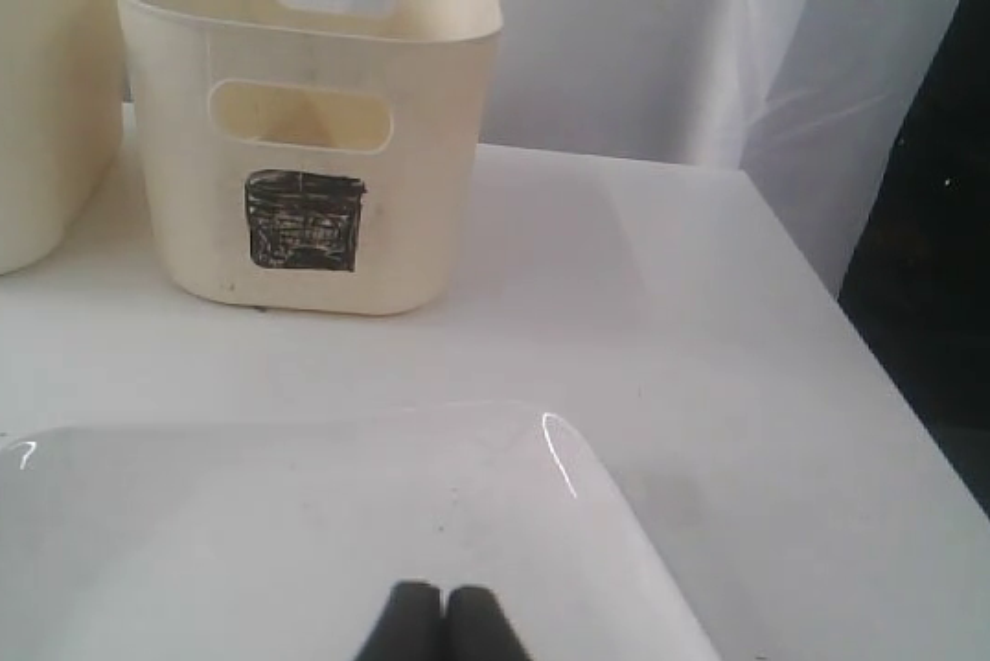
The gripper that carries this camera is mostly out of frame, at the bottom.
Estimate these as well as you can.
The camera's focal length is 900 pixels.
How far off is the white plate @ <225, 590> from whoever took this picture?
The white plate @ <225, 590> sits about 33.7 centimeters away.
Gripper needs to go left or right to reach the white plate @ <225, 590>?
I'd say left.
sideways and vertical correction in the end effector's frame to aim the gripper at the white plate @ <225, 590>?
To center the white plate @ <225, 590> on the tool axis, the gripper moves 7.8 centimeters left and 10.9 centimeters down.
